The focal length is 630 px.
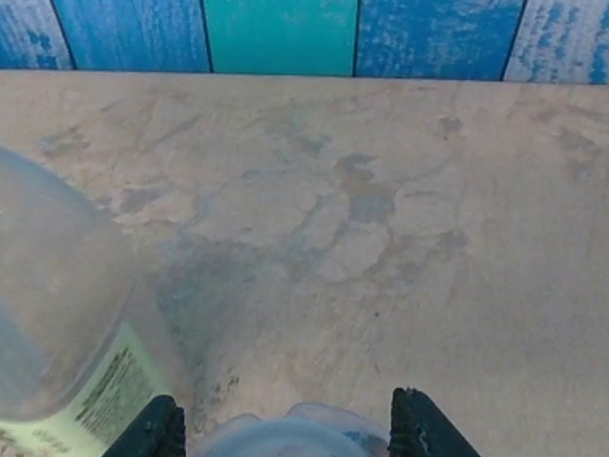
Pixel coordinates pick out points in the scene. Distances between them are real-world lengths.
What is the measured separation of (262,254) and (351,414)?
0.305ft

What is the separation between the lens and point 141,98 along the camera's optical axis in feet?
1.27

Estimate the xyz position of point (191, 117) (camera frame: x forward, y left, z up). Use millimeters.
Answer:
(378, 69, 67)

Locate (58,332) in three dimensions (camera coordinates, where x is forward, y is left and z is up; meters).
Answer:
(0.150, 0.059, -0.025)

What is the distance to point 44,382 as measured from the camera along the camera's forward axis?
15.4 cm

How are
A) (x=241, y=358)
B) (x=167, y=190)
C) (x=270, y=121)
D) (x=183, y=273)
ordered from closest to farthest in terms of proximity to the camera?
(x=241, y=358), (x=183, y=273), (x=167, y=190), (x=270, y=121)

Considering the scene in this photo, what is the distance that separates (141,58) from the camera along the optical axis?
414 mm

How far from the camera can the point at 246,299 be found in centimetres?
31.0

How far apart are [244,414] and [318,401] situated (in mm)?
33

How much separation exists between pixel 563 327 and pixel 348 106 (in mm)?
173

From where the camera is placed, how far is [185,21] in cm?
38.8

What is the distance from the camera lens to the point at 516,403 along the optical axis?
281 mm

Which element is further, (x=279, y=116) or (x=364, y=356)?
(x=279, y=116)

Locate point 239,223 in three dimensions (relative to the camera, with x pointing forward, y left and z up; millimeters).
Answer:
(335, 35, 3)

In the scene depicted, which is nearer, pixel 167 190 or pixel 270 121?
pixel 167 190

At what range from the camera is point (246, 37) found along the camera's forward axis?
396 mm

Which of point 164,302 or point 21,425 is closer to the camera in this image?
point 21,425

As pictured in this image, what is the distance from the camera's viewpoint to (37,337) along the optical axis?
0.15 metres

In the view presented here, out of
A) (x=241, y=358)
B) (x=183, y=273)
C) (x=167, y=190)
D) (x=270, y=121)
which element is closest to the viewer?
(x=241, y=358)

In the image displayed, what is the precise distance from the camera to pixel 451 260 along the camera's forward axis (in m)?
0.32

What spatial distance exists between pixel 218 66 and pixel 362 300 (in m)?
0.20

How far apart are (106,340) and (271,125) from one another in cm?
22.8

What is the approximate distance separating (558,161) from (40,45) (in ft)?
1.10
